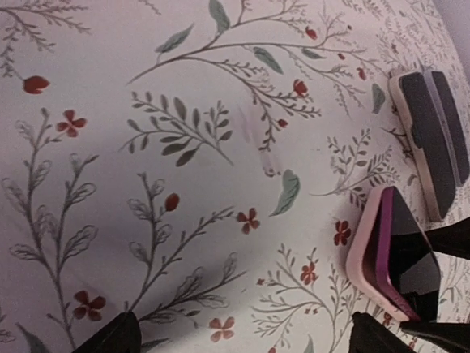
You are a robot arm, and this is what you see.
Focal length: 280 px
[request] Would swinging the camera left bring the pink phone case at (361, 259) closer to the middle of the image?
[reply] no
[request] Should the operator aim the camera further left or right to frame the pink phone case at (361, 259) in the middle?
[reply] right
